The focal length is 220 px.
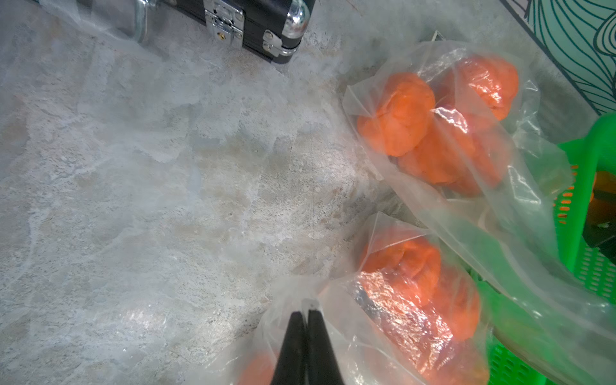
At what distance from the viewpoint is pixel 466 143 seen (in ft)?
0.61

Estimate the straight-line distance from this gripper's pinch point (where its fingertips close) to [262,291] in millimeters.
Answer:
123

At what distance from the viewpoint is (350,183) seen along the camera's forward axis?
0.23 meters

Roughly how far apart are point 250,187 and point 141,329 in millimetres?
140

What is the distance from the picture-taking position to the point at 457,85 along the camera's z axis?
0.19 meters

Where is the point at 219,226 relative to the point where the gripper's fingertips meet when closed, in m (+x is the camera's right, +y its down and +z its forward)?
(-0.075, -0.026, 0.095)

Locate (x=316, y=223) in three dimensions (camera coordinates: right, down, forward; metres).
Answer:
(0.012, 0.026, 0.220)

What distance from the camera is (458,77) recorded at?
0.19 meters

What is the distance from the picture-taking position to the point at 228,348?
0.655ft

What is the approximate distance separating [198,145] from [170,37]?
80 millimetres

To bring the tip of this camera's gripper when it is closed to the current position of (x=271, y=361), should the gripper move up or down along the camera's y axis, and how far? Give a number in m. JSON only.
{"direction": "down", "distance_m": 0.089}

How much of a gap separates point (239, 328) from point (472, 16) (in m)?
0.44

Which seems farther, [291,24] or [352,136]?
[352,136]

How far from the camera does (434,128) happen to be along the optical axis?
0.18 m

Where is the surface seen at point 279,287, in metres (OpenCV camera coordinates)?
(-0.024, 0.084, 0.212)

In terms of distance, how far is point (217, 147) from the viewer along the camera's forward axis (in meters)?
0.19

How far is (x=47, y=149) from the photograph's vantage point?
5.97 inches

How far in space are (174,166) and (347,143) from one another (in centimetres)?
16.3

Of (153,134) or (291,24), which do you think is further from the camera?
(153,134)

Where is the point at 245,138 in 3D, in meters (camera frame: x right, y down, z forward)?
(-0.053, -0.049, 0.193)

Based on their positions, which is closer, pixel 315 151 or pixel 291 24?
pixel 291 24

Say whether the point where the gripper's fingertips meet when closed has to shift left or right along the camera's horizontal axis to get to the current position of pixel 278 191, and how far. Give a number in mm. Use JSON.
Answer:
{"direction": "left", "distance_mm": 25}

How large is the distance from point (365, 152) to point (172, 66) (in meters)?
0.19

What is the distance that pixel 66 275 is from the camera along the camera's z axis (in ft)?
0.52

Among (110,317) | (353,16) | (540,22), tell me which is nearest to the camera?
(110,317)

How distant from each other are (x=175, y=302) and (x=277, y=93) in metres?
0.19

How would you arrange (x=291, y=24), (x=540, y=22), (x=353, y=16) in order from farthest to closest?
(x=540, y=22) → (x=353, y=16) → (x=291, y=24)
